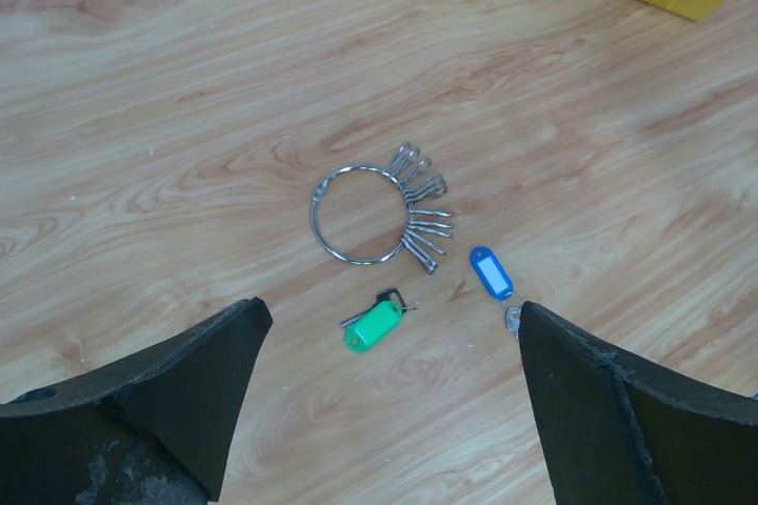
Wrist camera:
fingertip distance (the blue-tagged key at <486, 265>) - 0.241 m
